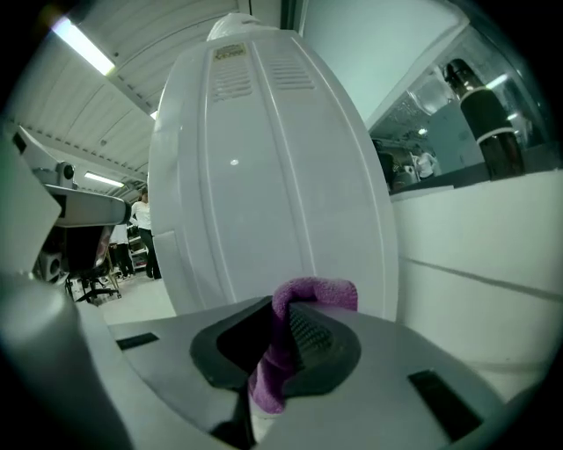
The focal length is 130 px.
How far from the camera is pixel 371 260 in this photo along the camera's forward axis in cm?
12.4

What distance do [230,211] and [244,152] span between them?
5.9 cm

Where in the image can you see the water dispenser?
[264, 176]

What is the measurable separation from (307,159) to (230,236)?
104 millimetres

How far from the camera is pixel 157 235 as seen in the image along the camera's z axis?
0.112 metres

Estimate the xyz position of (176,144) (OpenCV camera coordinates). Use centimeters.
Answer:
(-11.9, -9.7, 11.2)

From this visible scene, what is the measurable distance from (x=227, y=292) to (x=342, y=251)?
0.390 ft

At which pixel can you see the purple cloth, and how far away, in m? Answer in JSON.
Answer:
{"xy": [281, 307], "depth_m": 0.093}

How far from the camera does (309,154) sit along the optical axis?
4.72 inches

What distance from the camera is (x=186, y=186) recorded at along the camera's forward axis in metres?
0.114

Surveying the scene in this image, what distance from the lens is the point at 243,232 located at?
11.8cm

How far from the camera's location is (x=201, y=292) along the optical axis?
0.116m

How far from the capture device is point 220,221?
0.116 m

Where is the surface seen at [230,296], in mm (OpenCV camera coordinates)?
(-50, 65, 117)

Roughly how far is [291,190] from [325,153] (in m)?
0.055

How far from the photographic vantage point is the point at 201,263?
11.5 centimetres
